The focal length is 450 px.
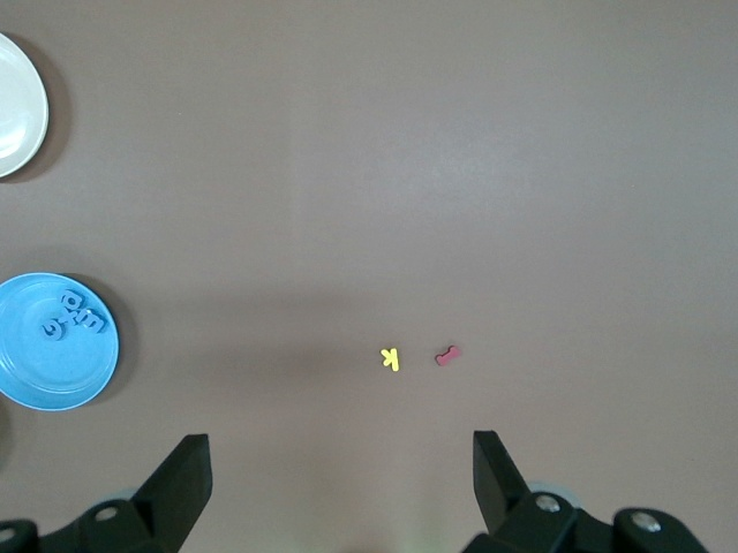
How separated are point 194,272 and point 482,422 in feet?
1.543

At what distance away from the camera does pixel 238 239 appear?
0.624 meters

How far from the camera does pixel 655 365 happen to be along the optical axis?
64.4 cm

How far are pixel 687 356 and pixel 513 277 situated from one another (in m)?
0.284

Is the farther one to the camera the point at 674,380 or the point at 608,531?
the point at 674,380

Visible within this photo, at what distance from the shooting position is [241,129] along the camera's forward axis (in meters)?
0.605

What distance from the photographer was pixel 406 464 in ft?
2.183

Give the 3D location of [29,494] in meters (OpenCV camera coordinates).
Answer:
(-0.522, 0.331, 0.676)

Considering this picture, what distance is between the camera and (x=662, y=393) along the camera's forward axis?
64.9 centimetres

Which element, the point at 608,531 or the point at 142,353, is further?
the point at 142,353

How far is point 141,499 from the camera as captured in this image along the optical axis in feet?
0.374

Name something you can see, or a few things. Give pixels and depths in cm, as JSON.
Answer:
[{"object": "blue plate", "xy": [35, 369], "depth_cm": 64.1}, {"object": "blue letters", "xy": [70, 313], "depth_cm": 62.6}]

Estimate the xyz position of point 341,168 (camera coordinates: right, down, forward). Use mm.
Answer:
(-41, -150, 611)

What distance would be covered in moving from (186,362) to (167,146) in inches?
12.04

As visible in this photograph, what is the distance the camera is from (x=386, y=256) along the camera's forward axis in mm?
626

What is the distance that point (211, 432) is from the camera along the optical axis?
66.1 cm

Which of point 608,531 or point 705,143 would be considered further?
point 705,143

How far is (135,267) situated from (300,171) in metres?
0.273
